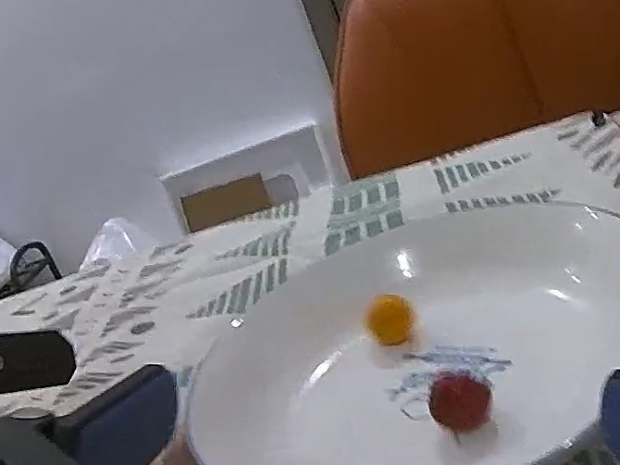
### The small red fruit at [460, 401] is the destination. Which way should the white plate at [587, 245] be pushed: left or right?
left

### Considering only the image's vertical axis, to reach the small orange fruit at [390, 317], which way does the small red fruit at [460, 401] need to move?
up

### Seen from the wrist camera, is moving the white plate at [587, 245] toward the small orange fruit at [390, 317] a move to the right or to the left?
left

### Is a gripper opening of 4 centimeters wide enough to fit around the small red fruit at [460, 401]? (yes/no)
Yes

### Should the small orange fruit at [390, 317] go down or up in the frame in order to reach the white plate at [587, 245]?
up

